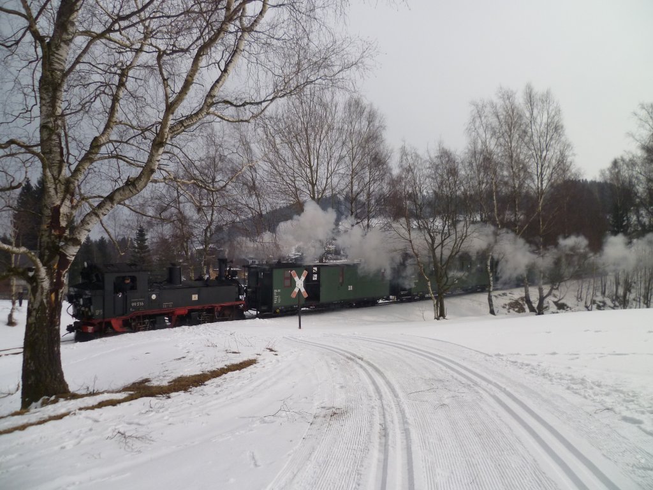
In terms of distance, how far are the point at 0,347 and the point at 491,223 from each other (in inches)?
996

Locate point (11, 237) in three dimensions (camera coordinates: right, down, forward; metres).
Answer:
(-15.68, -0.37, 19.27)

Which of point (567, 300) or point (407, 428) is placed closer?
point (407, 428)

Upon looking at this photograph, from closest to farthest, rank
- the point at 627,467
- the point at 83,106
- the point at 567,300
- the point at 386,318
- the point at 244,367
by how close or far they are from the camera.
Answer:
the point at 627,467 → the point at 83,106 → the point at 244,367 → the point at 386,318 → the point at 567,300

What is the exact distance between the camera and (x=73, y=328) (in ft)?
47.7

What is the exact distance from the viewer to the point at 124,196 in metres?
5.50

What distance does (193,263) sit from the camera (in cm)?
2577

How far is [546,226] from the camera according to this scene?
75.9ft

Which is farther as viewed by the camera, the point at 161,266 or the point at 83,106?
the point at 161,266

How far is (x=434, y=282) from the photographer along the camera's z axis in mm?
27047

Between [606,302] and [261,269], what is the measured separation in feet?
94.2

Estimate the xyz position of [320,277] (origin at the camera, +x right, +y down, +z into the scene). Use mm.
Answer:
(-338, 1795, 21547)

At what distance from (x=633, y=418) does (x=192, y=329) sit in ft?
41.1

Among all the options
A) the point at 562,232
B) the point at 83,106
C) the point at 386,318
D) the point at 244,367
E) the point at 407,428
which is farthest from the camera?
the point at 562,232

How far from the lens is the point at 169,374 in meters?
6.85

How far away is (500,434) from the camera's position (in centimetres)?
376

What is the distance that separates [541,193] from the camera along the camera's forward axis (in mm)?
22234

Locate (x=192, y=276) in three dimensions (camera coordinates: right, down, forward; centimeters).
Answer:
(-836, 197, 2409)

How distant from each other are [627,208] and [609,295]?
7812mm

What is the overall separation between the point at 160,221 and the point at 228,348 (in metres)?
3.77

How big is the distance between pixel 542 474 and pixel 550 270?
25.2 meters

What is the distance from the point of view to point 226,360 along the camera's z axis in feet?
25.0

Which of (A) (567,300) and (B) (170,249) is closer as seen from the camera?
(B) (170,249)
